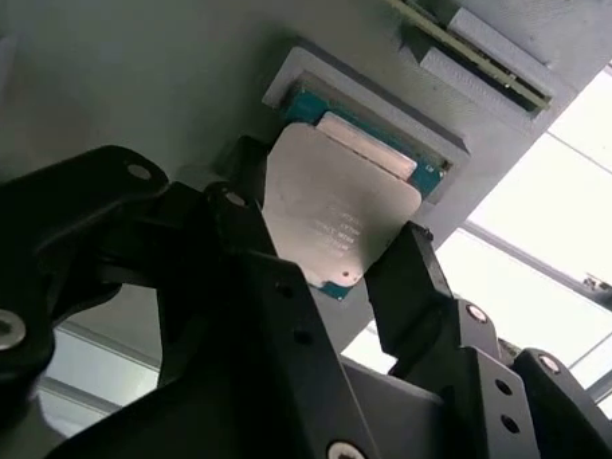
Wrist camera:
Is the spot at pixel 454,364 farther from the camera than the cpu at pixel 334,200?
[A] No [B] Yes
A
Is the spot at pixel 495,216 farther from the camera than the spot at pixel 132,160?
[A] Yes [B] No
A
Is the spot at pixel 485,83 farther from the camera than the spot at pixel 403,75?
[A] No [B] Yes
A
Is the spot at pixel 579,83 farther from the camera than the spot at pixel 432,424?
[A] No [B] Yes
B
